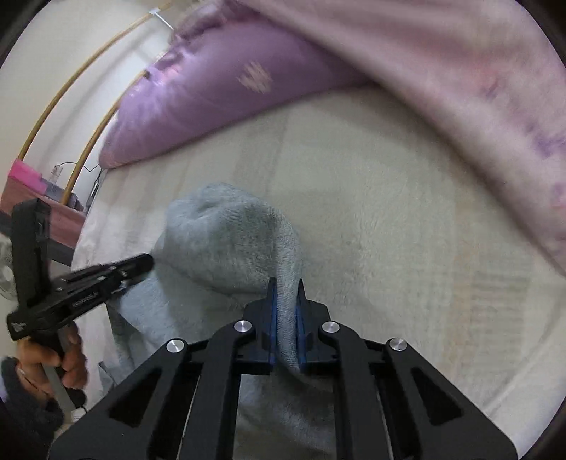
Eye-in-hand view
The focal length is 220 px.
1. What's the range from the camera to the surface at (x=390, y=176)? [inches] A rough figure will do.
6 in.
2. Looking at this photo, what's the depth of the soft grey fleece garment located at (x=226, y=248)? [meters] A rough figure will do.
0.14 m.
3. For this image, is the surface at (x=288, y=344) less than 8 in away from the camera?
Yes.
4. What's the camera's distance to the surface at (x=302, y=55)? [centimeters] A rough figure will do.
17 cm.
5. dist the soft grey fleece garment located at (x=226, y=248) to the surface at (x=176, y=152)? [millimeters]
267 mm.
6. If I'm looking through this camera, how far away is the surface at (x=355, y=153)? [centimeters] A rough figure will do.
16 cm.
